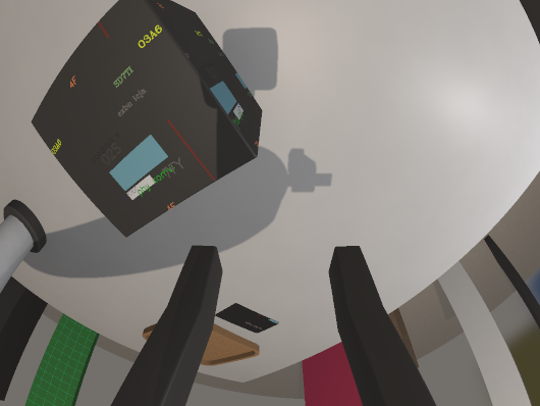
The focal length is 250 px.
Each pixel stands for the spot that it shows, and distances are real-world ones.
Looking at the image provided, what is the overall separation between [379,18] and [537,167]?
319 millimetres

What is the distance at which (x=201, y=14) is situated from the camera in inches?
5.23

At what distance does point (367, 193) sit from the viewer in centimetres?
21.8

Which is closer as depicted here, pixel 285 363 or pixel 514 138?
pixel 514 138

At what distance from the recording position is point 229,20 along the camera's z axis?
137mm

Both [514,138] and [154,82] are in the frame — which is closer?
[154,82]

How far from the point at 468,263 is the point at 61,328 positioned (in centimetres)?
303.4

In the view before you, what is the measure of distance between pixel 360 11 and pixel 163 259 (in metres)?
0.314

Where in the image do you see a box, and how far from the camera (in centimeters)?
(148, 111), 8.8 centimeters

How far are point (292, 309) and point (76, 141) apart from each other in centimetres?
32.3

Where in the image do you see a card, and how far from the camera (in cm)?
(246, 318), 34.1 cm

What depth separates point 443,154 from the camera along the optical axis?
19.3 cm

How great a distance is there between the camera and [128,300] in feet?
1.083

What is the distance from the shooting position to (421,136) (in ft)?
0.604

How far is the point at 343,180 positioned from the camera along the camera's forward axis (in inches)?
8.27

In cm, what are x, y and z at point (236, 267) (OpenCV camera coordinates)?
(-3.8, 7.5, 27.4)

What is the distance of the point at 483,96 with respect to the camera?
0.512ft

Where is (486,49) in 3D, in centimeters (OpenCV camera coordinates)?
(20.1, -13.9, 13.0)
